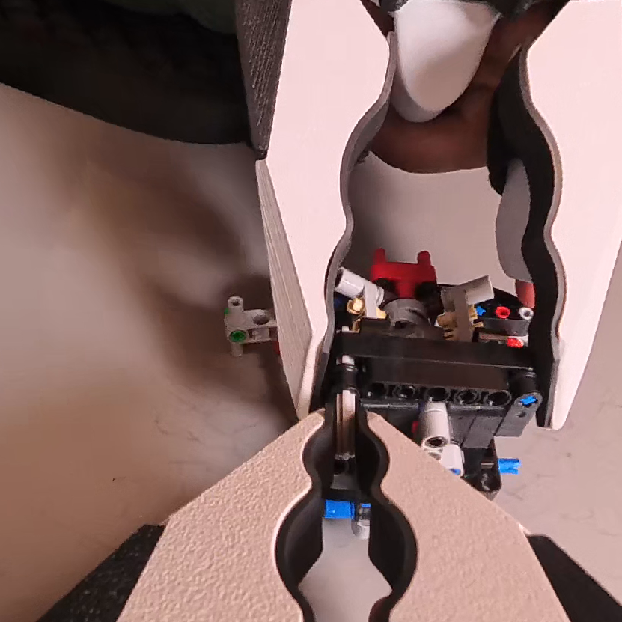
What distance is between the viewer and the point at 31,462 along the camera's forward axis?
0.178 meters

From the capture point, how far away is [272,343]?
221 millimetres

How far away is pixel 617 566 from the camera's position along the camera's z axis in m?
0.171

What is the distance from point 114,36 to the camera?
12.13 inches

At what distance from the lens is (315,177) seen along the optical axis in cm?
15.8

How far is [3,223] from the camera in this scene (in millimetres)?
248

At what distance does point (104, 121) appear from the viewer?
0.300 metres

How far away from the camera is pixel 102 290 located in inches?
9.05

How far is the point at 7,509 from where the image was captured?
0.167 m
